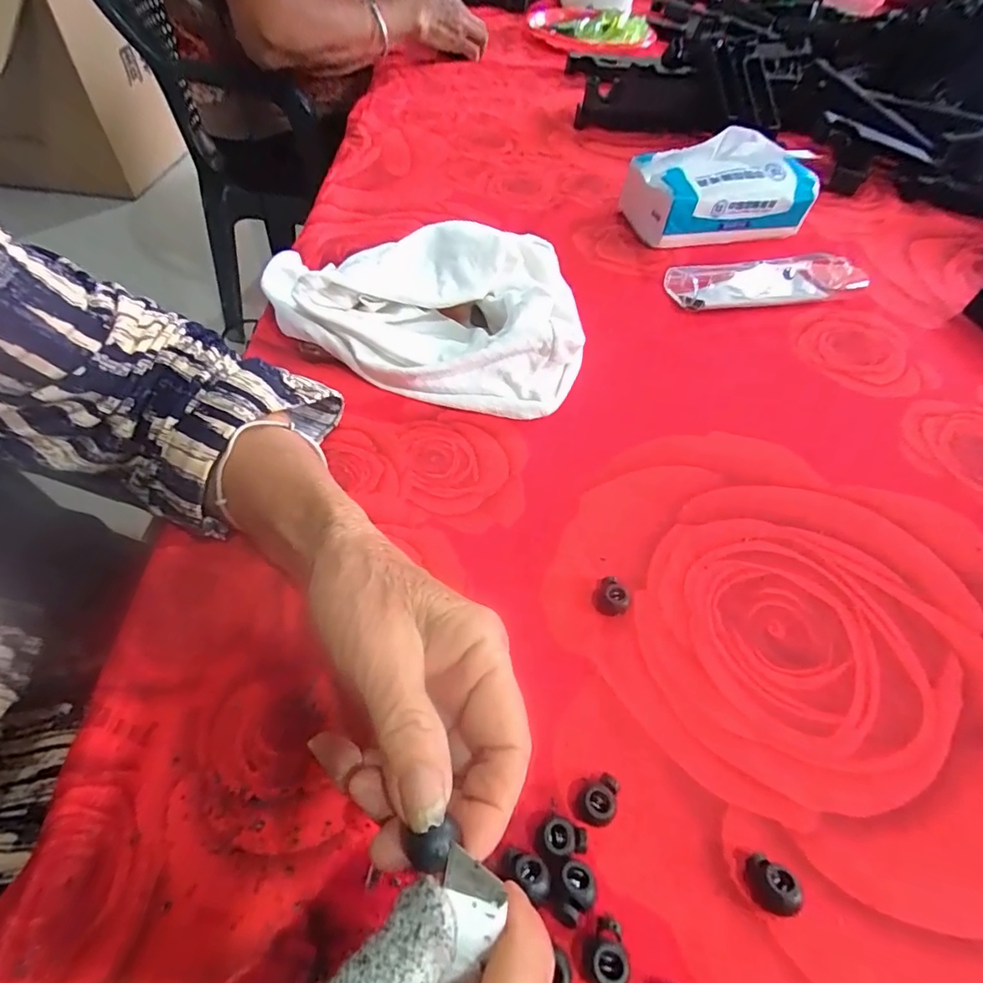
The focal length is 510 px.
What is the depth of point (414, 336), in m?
0.34
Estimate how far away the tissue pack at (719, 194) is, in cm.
49.3
